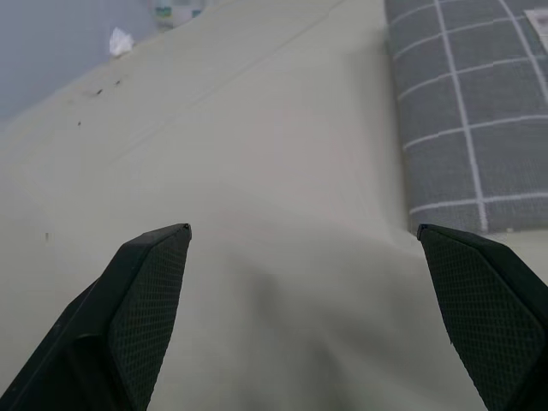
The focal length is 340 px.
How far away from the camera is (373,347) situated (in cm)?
11.5

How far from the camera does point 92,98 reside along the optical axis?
459 mm

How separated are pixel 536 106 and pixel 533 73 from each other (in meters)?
0.02

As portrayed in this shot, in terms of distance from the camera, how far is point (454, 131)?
6.12 inches

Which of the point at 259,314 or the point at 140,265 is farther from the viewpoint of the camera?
the point at 259,314

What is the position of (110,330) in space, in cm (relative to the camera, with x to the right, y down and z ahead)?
(-2.8, 2.1, 5.7)

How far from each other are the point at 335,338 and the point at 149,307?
75 millimetres

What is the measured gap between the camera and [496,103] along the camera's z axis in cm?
15.5

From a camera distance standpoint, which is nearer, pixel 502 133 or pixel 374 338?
pixel 374 338

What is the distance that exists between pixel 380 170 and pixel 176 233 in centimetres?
11.5

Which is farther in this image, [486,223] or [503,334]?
[486,223]

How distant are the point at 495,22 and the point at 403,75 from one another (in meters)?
0.06

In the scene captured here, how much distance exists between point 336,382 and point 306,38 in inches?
12.40

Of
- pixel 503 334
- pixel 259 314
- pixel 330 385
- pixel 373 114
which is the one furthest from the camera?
pixel 373 114

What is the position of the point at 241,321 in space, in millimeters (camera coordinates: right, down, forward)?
(-13, 47, 138)

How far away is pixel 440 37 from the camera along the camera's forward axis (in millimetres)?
200

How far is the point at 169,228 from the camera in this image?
0.10 metres

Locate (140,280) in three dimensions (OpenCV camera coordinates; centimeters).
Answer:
(-2.7, 1.5, 6.8)

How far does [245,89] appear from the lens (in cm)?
29.8

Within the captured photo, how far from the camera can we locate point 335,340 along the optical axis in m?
0.12

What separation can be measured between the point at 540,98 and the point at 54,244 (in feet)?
0.96

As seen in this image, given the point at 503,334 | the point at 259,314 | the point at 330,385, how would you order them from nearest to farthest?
1. the point at 503,334
2. the point at 330,385
3. the point at 259,314

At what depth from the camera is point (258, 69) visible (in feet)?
1.06
